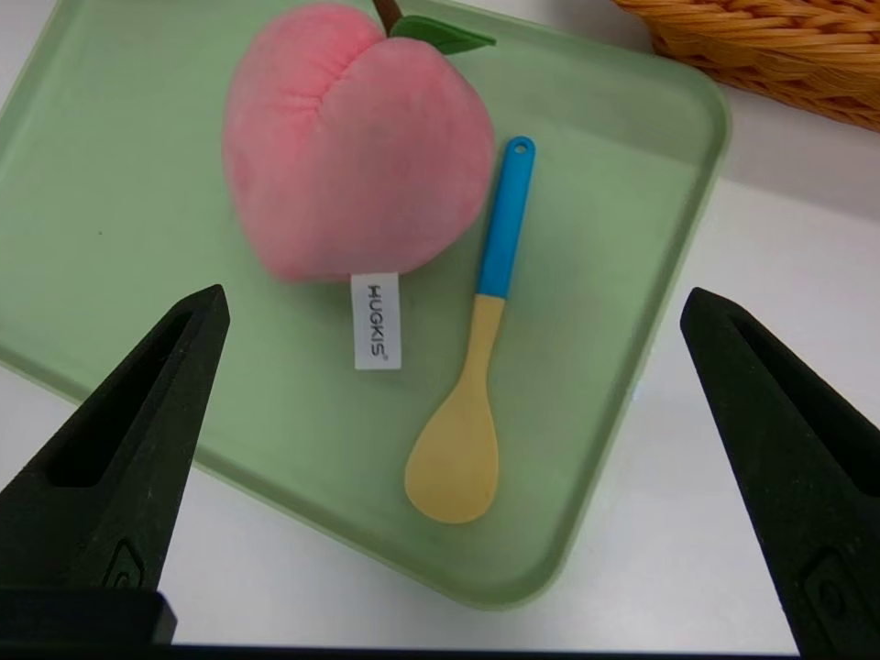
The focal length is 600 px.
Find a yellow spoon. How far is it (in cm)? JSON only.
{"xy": [452, 468], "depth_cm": 27.1}
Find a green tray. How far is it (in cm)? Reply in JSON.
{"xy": [89, 230], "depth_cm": 33.5}
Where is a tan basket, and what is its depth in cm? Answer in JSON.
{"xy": [871, 62], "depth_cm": 19.5}
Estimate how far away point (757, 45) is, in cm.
20.5
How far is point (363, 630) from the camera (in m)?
0.272
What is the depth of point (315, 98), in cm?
23.1
